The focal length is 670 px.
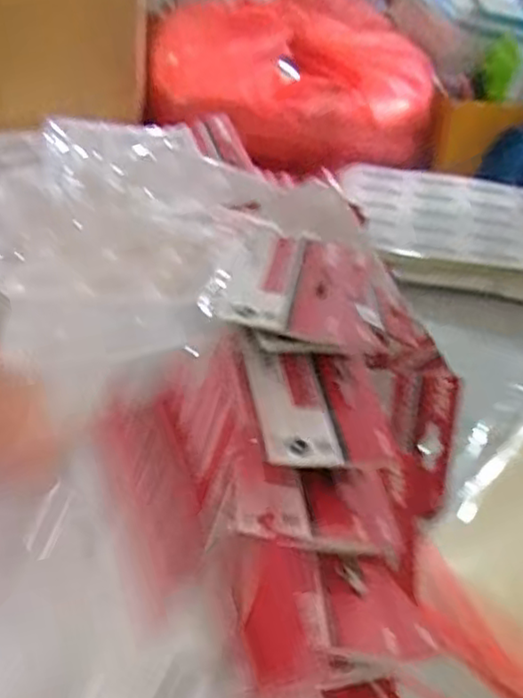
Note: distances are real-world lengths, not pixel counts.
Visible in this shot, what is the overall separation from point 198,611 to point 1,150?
0.668 m

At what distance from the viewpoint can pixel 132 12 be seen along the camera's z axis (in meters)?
0.885

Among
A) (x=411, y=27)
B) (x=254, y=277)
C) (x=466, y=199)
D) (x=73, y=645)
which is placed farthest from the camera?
(x=411, y=27)

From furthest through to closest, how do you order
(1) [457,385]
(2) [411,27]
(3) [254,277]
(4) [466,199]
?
(2) [411,27]
(4) [466,199]
(1) [457,385]
(3) [254,277]

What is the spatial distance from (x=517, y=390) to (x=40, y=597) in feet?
1.606

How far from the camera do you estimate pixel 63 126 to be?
0.656 m

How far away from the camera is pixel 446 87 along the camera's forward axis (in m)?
0.898

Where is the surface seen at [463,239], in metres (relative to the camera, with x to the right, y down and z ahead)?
(0.196, -0.105, 0.712)

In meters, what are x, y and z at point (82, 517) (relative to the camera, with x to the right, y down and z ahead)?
(-0.054, 0.051, 0.193)

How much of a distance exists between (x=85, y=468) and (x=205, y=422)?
0.040 meters

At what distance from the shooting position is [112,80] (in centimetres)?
100.4

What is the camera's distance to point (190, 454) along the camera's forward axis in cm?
19.2

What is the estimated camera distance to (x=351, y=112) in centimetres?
81.6

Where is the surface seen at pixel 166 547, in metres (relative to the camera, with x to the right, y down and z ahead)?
(-0.028, 0.058, 0.190)

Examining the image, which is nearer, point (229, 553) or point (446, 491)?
point (229, 553)

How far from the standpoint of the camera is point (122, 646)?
185 millimetres

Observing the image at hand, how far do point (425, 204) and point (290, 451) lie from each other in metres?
0.524

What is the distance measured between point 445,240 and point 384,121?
0.224m

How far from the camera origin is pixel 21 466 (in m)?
0.196

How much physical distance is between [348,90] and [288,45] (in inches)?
5.14

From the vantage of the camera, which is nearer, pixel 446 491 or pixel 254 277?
pixel 254 277

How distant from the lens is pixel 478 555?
1.482ft
